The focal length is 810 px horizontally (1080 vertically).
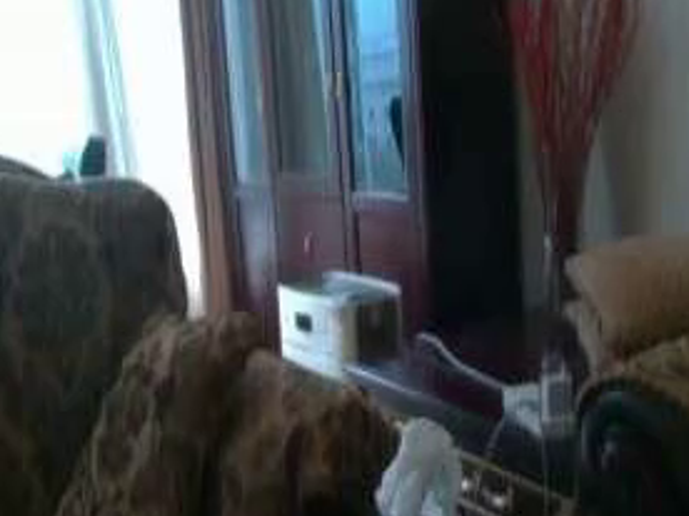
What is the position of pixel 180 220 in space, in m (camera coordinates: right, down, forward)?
(-0.791, -0.135, 3.968)

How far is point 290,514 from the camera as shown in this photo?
134.6 centimetres

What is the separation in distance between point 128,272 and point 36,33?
2305mm

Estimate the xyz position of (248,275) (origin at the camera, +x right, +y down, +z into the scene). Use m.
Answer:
(-0.450, 0.063, 3.852)

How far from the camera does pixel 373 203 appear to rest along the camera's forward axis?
286.6 cm

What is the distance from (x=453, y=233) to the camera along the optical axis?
2.682 meters

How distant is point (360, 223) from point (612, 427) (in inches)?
63.52

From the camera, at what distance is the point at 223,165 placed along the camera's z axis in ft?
12.987

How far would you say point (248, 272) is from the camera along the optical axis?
3.847 m

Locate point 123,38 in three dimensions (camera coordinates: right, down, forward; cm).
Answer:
(-103.5, -77.3, 385.1)

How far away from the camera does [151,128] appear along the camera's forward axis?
3.947 metres

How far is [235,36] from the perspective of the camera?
12.199 feet

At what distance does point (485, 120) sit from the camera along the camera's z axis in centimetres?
273.2

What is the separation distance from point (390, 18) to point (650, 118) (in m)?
0.865

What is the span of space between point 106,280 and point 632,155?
154.9cm

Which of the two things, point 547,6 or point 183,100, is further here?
point 183,100

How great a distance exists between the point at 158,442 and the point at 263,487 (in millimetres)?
225

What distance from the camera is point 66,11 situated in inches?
148.27

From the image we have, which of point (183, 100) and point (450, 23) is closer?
point (450, 23)

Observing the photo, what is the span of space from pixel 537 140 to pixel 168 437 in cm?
141.1
